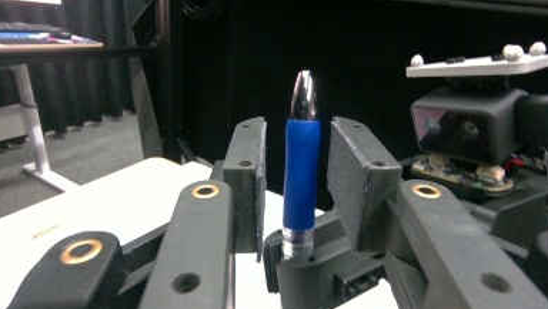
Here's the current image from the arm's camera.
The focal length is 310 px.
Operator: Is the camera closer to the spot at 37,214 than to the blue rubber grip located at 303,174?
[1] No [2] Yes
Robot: 1
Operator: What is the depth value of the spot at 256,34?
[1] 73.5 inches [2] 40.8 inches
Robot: 2
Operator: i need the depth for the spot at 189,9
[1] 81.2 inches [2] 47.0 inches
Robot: 2
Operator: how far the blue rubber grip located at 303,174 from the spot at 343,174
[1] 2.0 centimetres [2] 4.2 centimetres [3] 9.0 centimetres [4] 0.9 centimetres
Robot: 1
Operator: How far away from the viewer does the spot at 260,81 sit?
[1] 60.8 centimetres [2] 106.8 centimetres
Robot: 2
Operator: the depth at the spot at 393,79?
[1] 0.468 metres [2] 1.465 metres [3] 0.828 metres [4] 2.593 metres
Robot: 3
